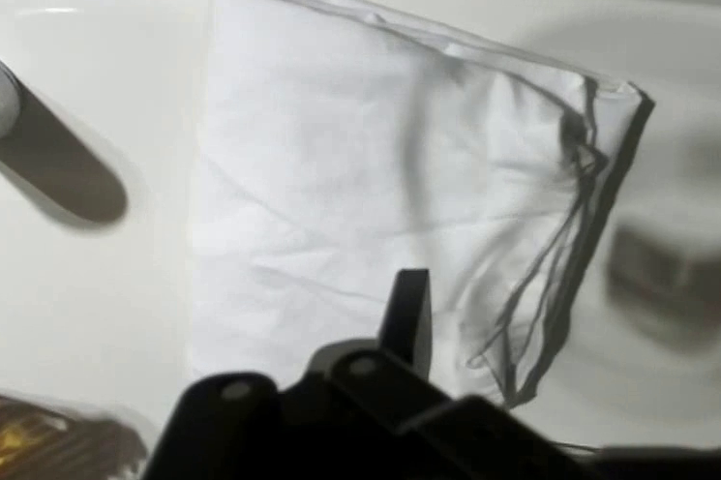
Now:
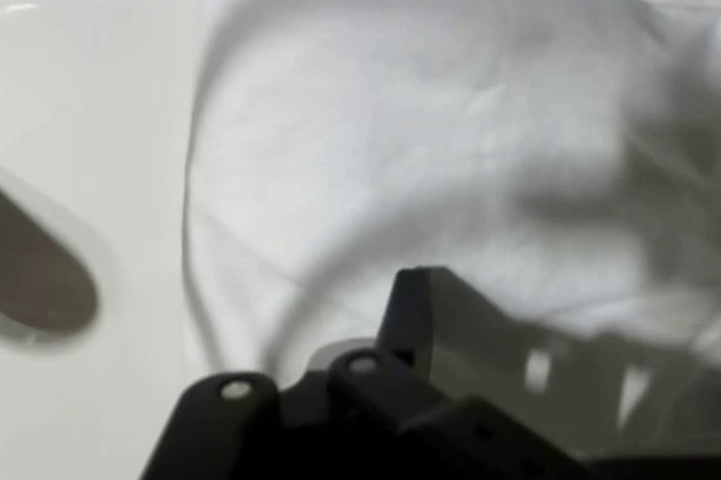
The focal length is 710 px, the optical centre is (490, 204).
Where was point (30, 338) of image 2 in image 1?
[82, 225]
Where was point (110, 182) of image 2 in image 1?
[139, 126]
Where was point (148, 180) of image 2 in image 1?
[164, 126]
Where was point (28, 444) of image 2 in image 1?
[76, 296]
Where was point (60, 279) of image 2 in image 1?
[103, 186]
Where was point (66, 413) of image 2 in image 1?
[102, 276]
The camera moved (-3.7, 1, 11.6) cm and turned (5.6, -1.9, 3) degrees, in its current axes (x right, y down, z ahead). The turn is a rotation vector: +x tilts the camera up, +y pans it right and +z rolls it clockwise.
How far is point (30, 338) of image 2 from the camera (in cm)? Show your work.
Match in image 1: (82, 225)
Lens distortion: small
With the camera's turn undone = (82, 225) rotated by (-5.6, 1.9, -3) degrees = (113, 314)
Disparity in x = 113 − 30 = 83 px
Pixels from centre = 113 − 490 = -377 px
Depth = (focal length × move right − pixels from centre × move ahead) ÷ disparity = (710 × (-3.7) − (-377) × 11.6) ÷ 83 = (-2627 − (-4373.2)) ÷ 83 = 1746.2 ÷ 83 = 21.0 cm
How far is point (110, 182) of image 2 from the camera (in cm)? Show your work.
Match in image 1: (139, 126)
Lens distortion: small
With the camera's turn undone = (139, 126) rotated by (-5.6, 1.9, -3) degrees = (168, 214)
Disparity in x = 168 − 110 = 58 px
Pixels from centre = 168 − 490 = -322 px
Depth = (focal length × move right − pixels from centre × move ahead) ÷ disparity = (710 × (-3.7) − (-322) × 11.6) ÷ 58 = (-2627 − (-3735.2)) ÷ 58 = 1108.2 ÷ 58 = 19.1 cm
